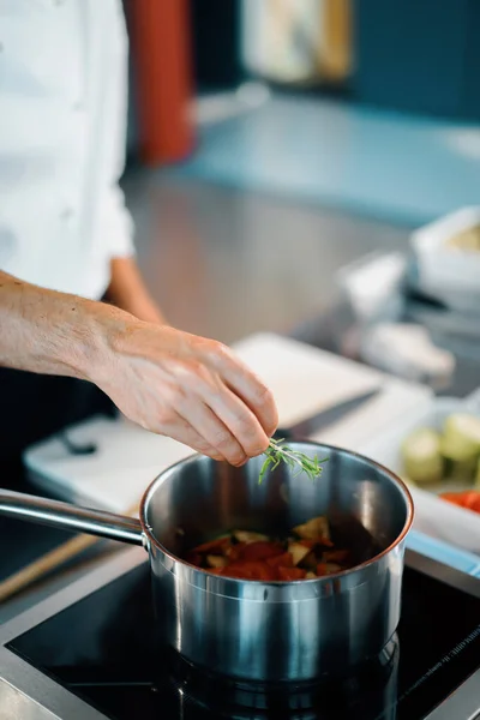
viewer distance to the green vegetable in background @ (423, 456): 1.179 meters
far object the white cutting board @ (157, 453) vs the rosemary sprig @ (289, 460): the white cutting board
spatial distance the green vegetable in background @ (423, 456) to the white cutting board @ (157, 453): 0.260 meters
